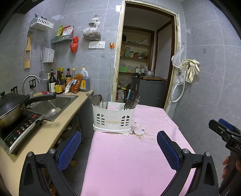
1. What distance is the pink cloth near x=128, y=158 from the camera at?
11.6 inches.
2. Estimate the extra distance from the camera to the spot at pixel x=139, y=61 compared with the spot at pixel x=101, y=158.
70.7 inches.
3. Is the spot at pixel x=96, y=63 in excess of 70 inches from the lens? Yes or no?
No.
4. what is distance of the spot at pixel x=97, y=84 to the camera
38.1 inches.
